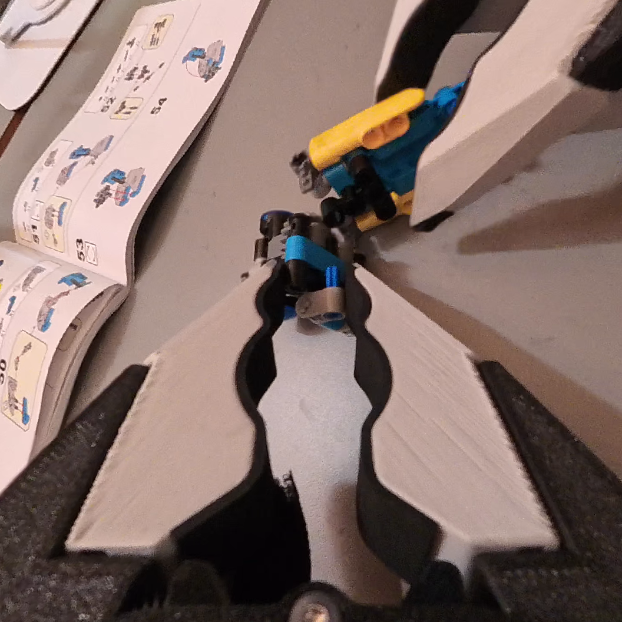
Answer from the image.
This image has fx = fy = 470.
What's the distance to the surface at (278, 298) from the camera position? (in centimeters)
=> The camera is 12.3 centimeters from the surface at (278, 298).
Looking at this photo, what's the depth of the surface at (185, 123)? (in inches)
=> Roughly 9.9 inches from the viewpoint.
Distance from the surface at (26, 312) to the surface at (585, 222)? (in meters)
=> Just about 0.248 meters.
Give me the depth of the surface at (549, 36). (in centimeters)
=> The surface at (549, 36) sits about 9.1 centimeters away.
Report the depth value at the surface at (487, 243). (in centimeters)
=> 15.3 centimeters.
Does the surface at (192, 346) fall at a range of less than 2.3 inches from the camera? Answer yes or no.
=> no
